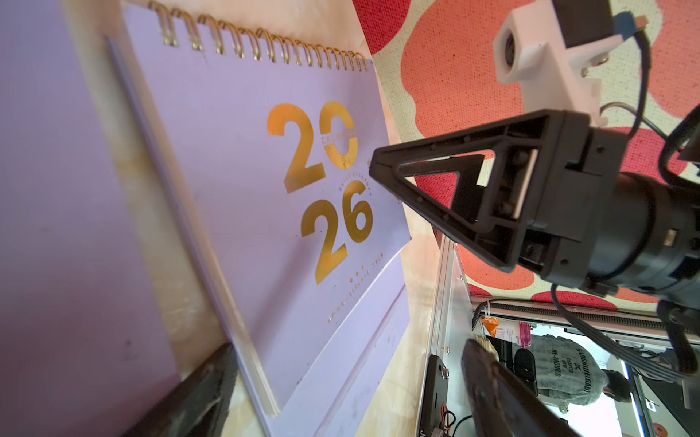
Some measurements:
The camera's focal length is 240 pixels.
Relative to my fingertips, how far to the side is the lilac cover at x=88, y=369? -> left 69 millimetres
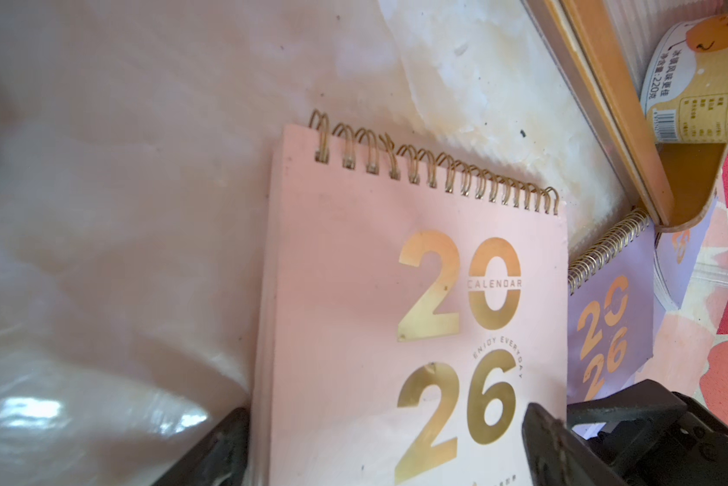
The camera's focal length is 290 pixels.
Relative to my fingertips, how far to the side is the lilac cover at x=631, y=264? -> right 178 millimetres
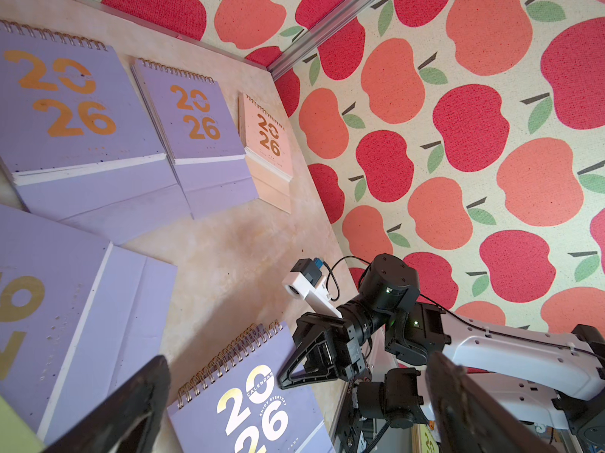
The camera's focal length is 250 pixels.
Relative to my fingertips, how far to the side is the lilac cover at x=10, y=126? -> left 238 millimetres
